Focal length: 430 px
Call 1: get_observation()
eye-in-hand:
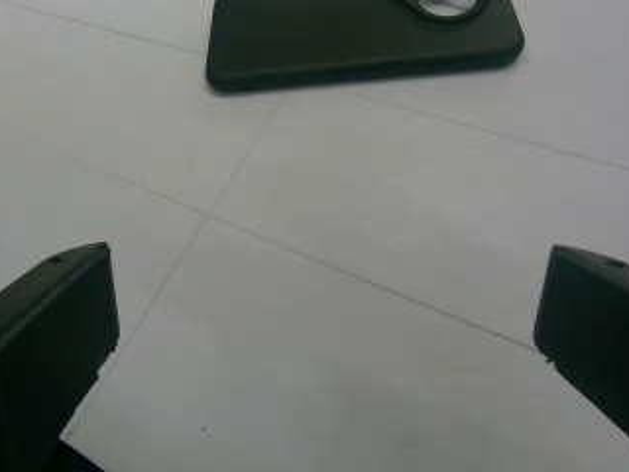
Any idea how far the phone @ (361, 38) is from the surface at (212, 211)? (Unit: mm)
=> 123 mm
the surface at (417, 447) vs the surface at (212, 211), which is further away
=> The surface at (212, 211)
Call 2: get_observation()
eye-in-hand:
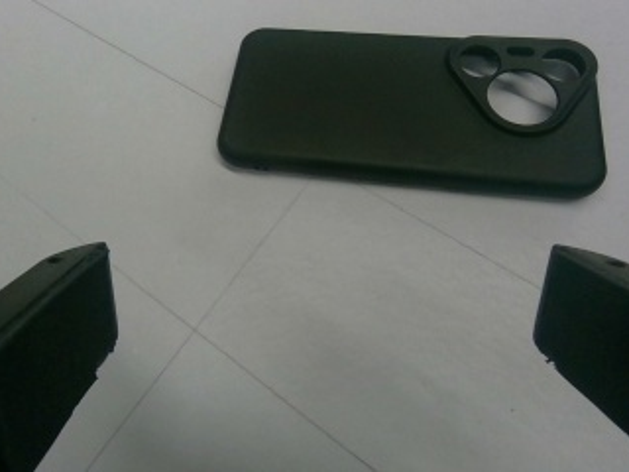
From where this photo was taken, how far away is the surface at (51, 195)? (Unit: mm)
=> 196 mm
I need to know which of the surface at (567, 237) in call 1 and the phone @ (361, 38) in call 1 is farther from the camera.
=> The phone @ (361, 38) in call 1
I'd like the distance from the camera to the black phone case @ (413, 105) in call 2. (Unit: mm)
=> 196 mm
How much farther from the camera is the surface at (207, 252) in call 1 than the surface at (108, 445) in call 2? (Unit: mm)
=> 33 mm
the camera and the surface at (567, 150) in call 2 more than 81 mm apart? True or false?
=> True
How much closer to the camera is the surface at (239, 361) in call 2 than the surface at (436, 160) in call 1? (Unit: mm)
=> 36 mm
